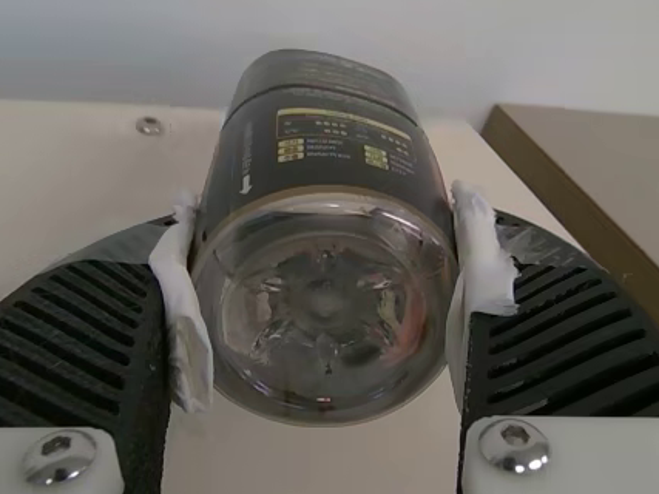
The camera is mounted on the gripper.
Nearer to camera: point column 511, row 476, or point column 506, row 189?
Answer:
point column 511, row 476
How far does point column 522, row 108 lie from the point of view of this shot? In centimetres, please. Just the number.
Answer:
52.0
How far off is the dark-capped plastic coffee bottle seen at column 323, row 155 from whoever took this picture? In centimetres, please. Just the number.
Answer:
11.5
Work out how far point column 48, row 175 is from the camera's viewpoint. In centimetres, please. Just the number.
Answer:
26.6
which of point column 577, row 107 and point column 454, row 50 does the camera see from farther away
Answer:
point column 577, row 107
